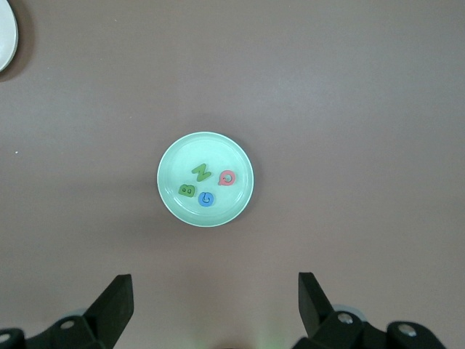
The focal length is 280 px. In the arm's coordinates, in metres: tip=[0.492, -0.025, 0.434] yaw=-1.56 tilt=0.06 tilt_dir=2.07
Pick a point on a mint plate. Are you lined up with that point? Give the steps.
Mint plate: pixel (211, 150)
Going straight down, the gripper lands at: (238, 174)
Offset right in the picture ≈ -0.056 m
Offset up in the picture ≈ 0.051 m
Picture right, in the arm's axes = (cos(yaw), sin(yaw)) = (cos(-1.56), sin(-1.56)) = (0.011, -1.000)
Picture up, in the arm's axes = (-sin(yaw), cos(yaw)) = (1.000, 0.011)
Move = offset right × picture right + offset up × picture up = -0.056 × (0.011, -1.000) + 0.051 × (1.000, 0.011) = (0.050, 0.057) m
Goal = tip + move = (0.492, -0.025) + (0.050, 0.057) = (0.542, 0.032) m
Length of the move = √(0.050² + 0.057²) = 0.076 m
Lined up (within 0.02 m)? 0.076 ≥ 0.02, so no
